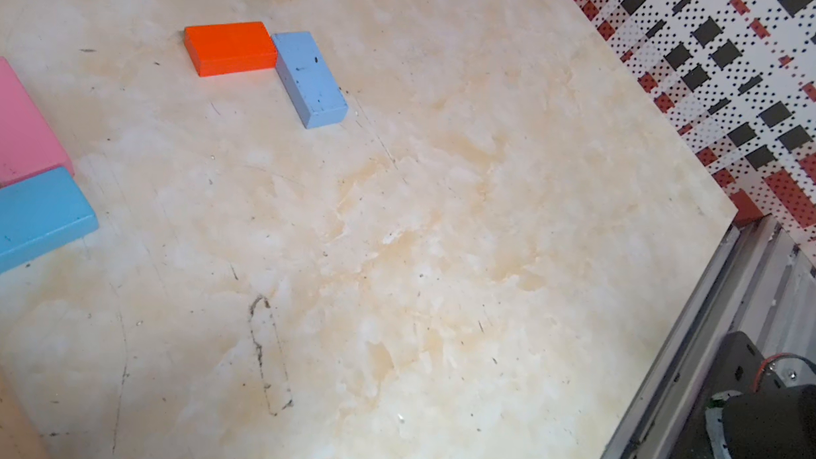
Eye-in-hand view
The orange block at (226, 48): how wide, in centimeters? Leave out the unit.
3.0
